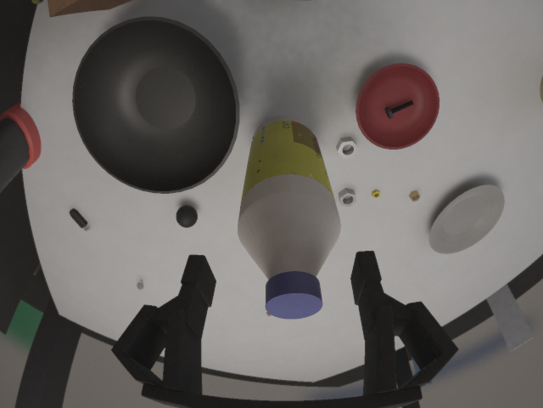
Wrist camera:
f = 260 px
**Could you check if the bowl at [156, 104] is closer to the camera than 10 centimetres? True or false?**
false

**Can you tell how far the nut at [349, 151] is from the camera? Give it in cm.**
26.1 centimetres

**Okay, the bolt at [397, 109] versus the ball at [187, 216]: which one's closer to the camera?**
the bolt

